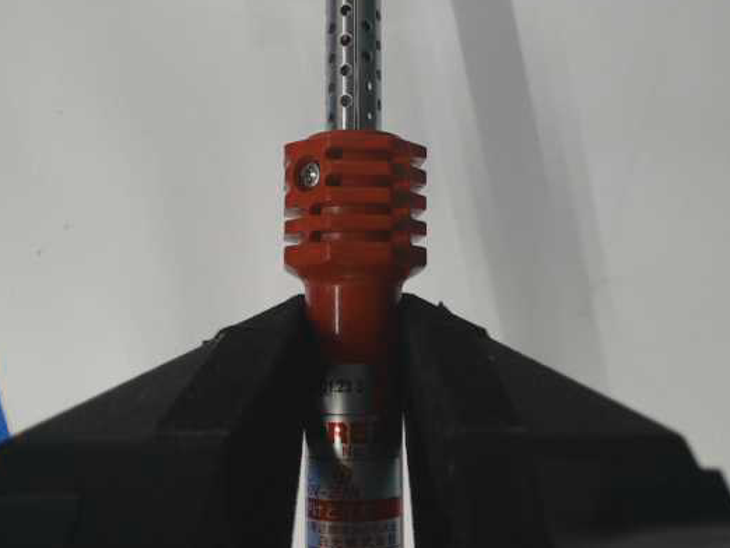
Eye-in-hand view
Question: i need the depth for the point at column 691, row 39
Answer: 20.6 centimetres

Question: Checking: how far is the point at column 178, row 109 from my camera right now?
Answer: 20.6 centimetres

Question: depth from camera for the point at column 137, row 190
Answer: 20.9 centimetres

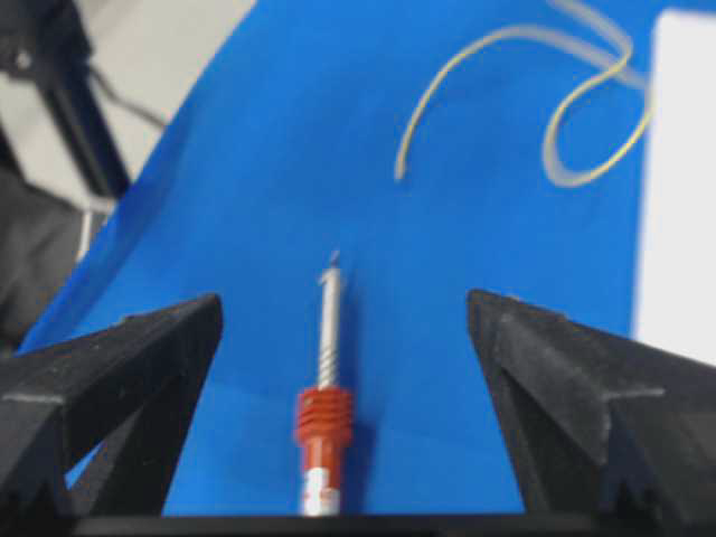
Question: i need the depth for the point at column 495, row 104
Answer: 46.1 centimetres

Question: Checking: how far is the point at column 26, row 310 from my camera right now?
Answer: 37.5 centimetres

Question: depth from camera for the point at column 352, row 271
Answer: 38.3 centimetres

